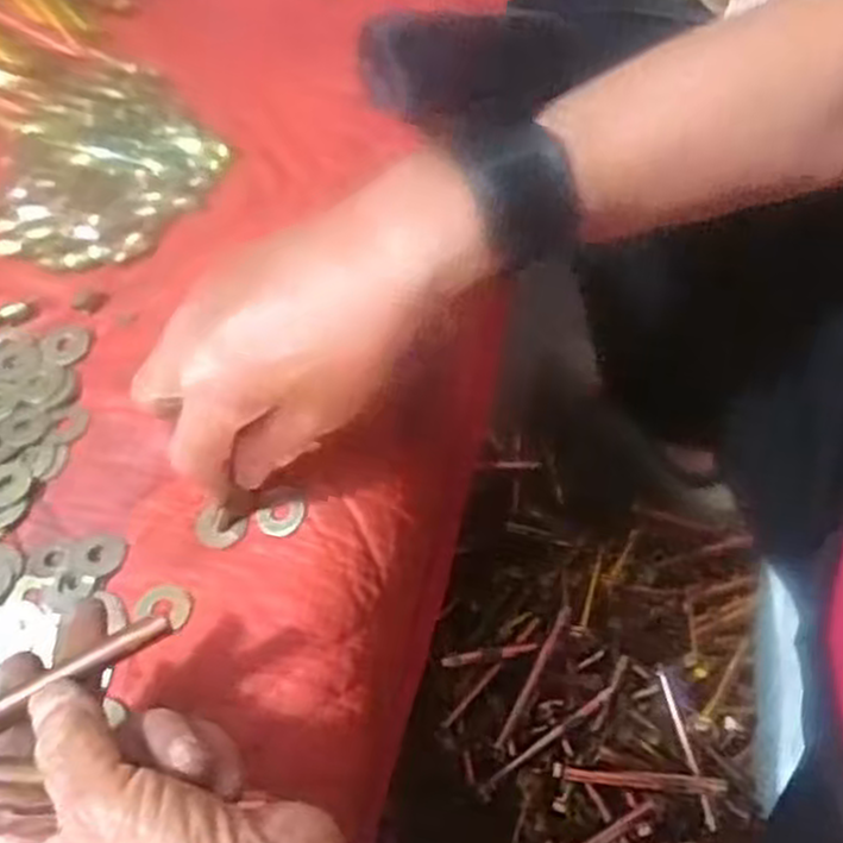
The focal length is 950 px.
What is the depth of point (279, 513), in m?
0.401
